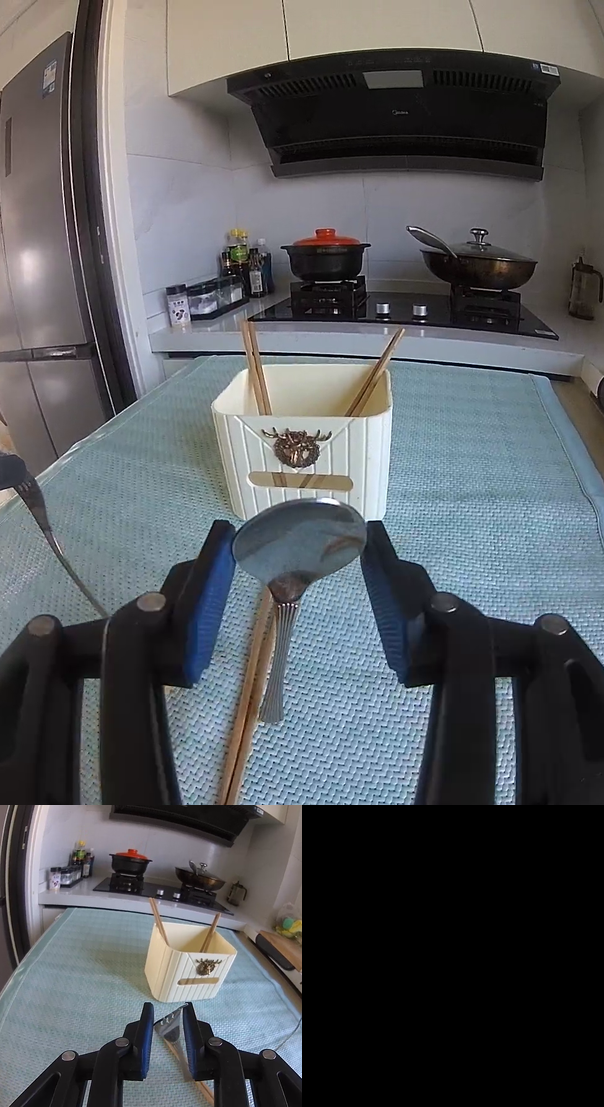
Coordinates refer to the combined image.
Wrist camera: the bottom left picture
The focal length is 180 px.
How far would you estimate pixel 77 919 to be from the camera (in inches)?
23.86

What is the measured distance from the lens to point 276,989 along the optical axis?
455 millimetres

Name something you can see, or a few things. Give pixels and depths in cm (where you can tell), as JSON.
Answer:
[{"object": "steel fork", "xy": [172, 1030]}, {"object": "teal mat", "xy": [76, 979], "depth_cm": 35.7}, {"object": "cream utensil box", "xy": [191, 970], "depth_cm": 31.4}, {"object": "red-lidded pot", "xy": [130, 863], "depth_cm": 84.0}, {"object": "wok", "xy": [200, 877], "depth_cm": 84.1}]

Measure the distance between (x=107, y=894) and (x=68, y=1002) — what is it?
57.3 cm

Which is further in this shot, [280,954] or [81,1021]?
[280,954]

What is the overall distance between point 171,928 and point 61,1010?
286 millimetres

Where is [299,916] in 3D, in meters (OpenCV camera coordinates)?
(0.854, -0.242, 0.749)

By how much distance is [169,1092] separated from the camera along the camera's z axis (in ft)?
0.644

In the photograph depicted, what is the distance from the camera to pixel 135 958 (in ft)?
1.531

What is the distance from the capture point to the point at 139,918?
69.6 cm

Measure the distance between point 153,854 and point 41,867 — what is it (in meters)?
0.774

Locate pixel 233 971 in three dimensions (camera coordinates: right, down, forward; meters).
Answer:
(0.251, 0.047, 0.504)

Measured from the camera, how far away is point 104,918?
65.3cm

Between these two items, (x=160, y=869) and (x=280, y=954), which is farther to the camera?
(x=160, y=869)

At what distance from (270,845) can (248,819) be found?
23.0cm

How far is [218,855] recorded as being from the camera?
111.7 centimetres

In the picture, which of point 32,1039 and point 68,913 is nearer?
point 32,1039

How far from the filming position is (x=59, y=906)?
0.709 meters
